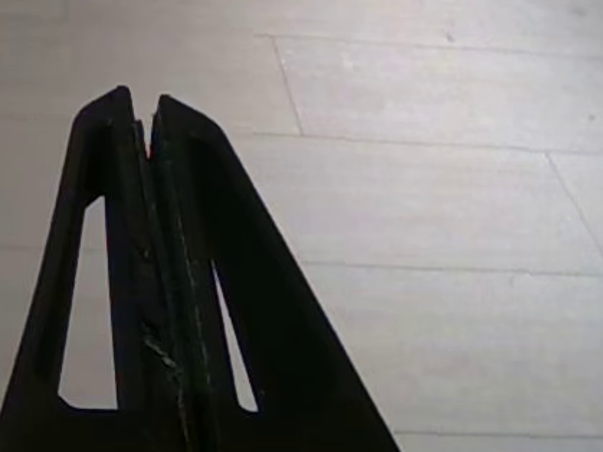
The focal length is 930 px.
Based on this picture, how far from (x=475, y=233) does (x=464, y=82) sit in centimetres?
27.6

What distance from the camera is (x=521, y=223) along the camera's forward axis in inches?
44.67

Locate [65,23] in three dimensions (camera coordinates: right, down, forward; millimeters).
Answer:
(-301, -261, 1159)

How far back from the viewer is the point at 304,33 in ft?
4.192

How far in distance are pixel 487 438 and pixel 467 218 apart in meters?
0.281

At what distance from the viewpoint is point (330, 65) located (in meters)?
1.247

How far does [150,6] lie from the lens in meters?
1.230

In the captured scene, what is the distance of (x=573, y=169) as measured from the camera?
1230 millimetres

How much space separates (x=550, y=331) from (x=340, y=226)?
0.230 metres

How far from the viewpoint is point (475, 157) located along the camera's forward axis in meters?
1.194

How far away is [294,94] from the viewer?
1.186 meters

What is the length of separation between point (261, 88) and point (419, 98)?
8.16 inches

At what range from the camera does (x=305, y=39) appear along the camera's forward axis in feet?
4.160

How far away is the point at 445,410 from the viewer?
0.931 metres

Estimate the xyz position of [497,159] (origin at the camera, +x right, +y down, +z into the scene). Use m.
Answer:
(0.226, -0.084, 1.204)

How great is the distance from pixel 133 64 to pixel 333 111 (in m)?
0.254

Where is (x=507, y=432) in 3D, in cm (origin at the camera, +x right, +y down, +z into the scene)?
(17.9, 18.6, 93.4)
